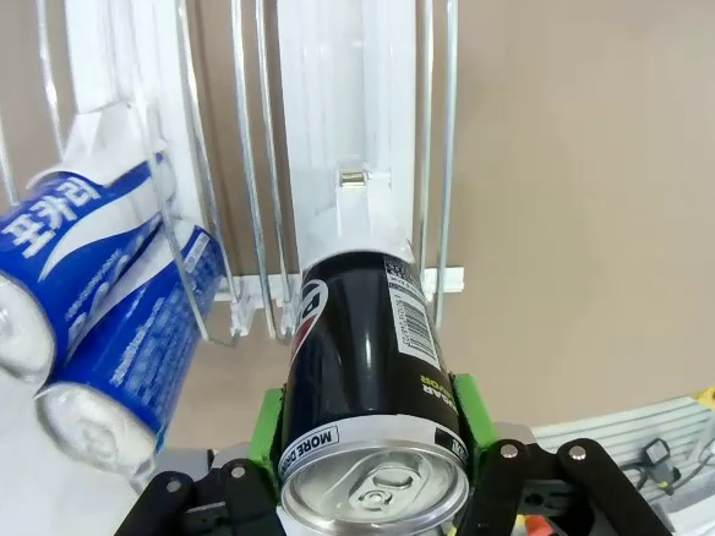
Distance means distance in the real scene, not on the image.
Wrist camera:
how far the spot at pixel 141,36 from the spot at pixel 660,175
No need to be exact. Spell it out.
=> thirty-one centimetres
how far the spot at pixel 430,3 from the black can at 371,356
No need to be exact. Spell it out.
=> seventeen centimetres
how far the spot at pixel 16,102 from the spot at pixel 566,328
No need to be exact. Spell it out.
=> thirty-nine centimetres
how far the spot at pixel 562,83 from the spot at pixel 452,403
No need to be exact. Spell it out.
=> eighteen centimetres
